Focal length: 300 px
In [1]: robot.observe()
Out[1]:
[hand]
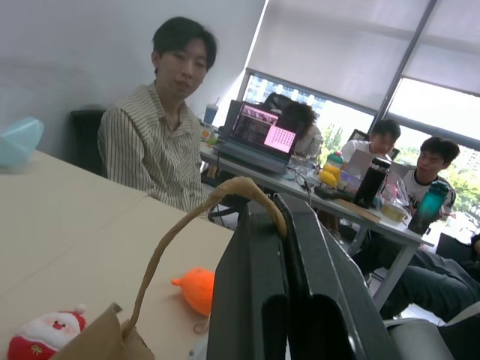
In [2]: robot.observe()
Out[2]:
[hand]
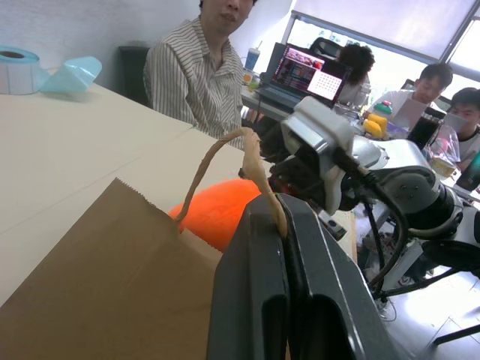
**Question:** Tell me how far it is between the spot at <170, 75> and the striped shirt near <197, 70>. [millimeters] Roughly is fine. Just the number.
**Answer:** 93

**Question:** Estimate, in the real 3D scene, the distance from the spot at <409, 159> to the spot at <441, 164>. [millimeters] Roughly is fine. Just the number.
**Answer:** 910

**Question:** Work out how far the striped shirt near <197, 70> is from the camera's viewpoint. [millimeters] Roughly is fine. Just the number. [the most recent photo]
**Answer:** 889

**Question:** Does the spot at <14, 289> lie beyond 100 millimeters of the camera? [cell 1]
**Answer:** yes

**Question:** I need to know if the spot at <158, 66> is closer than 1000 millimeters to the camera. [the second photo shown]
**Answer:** yes

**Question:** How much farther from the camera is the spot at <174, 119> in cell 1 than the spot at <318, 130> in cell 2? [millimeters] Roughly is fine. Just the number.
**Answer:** 813

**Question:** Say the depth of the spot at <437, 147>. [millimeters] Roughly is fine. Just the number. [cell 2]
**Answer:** 1086

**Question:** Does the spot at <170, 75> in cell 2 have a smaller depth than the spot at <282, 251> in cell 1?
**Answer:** no

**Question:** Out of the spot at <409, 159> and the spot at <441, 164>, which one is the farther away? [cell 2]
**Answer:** spot at <441, 164>

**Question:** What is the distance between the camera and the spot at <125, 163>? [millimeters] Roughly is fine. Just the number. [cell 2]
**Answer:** 488

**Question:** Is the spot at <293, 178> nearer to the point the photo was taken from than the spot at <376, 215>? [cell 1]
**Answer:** no

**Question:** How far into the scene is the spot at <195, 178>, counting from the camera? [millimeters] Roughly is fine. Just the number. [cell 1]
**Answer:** 1123

